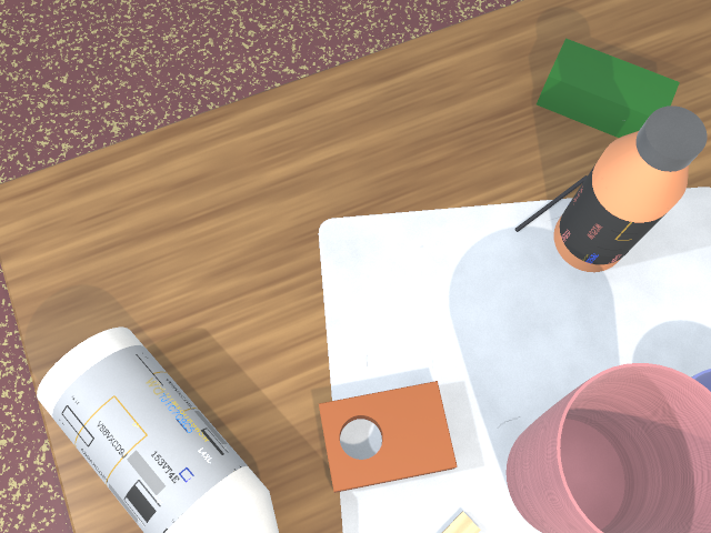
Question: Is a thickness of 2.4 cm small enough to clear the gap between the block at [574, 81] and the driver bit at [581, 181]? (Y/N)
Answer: Y

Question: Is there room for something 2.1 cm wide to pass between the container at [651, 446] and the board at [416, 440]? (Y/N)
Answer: Y

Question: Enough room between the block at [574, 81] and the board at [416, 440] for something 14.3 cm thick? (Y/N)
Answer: Y

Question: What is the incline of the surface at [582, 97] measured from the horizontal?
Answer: 89 degrees

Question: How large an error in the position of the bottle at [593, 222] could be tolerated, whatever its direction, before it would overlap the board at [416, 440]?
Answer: 12.2 cm

